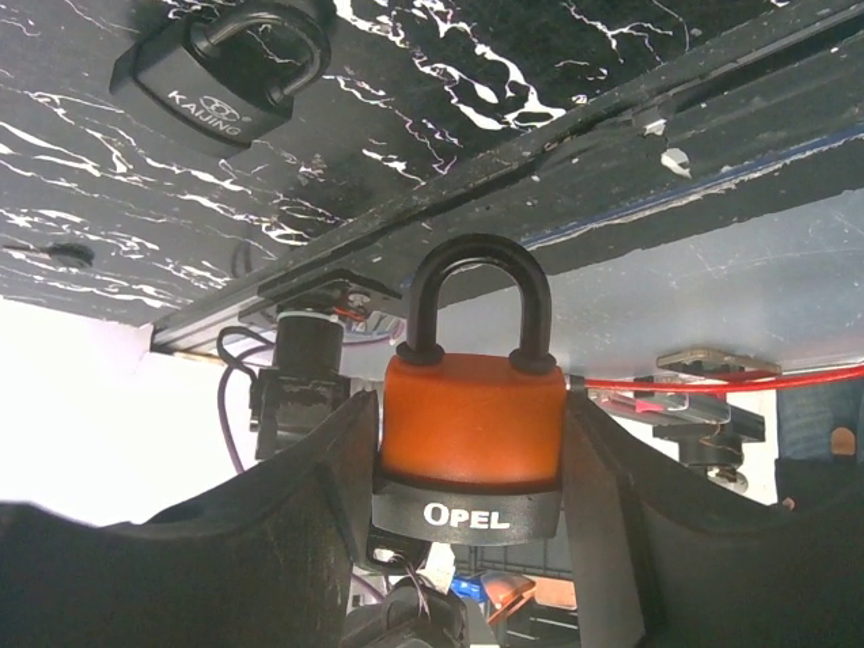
How far off is the black padlock @ x=188, y=94 from whoever took this picture? A rough figure will do.
=> approximately 9 in
How long would the orange padlock @ x=472, y=406 be if I held it up to a ruler? A rough figure will do.
=> approximately 3 in
Report the point-to-point distance between the orange padlock @ x=472, y=406 and the black padlock @ x=188, y=94. A rough figure will do.
=> approximately 7 in
Please report the distance between the lens and the orange padlock @ x=472, y=406. A rough figure will do.
=> approximately 5 in
Does the orange padlock @ x=472, y=406 stretch wider than 4 in? Yes or no?
=> no
